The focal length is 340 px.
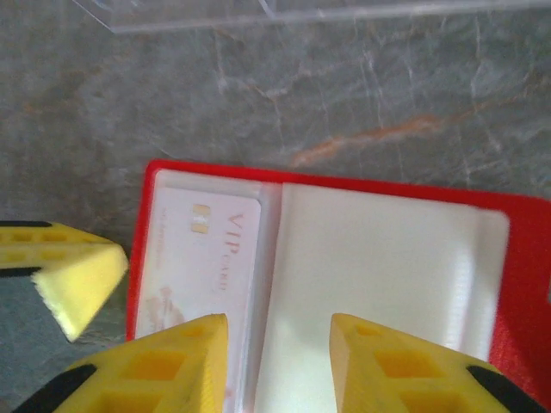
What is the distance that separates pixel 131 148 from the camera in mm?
170

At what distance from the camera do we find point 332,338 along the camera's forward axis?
0.292 feet

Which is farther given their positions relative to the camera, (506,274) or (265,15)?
(265,15)

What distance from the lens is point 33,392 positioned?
0.20m

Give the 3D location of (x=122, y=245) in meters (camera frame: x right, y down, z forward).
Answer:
(-0.080, 0.021, 0.171)

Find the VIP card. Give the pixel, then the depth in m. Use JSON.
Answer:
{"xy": [202, 259], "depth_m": 0.140}

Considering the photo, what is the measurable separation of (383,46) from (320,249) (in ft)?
0.24

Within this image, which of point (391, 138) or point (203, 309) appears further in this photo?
point (203, 309)

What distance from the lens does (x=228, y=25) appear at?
0.15 metres

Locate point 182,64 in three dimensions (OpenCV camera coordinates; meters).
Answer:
(-0.045, -0.065, 0.157)

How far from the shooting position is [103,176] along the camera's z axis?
0.586 feet

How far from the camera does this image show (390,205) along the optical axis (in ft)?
0.35

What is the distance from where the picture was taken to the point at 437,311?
98 millimetres

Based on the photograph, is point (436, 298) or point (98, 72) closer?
point (436, 298)

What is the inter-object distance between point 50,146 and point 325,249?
18.2 cm

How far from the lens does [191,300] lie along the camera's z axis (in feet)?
0.46

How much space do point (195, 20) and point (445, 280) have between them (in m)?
0.15

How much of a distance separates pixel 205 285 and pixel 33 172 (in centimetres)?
15.0
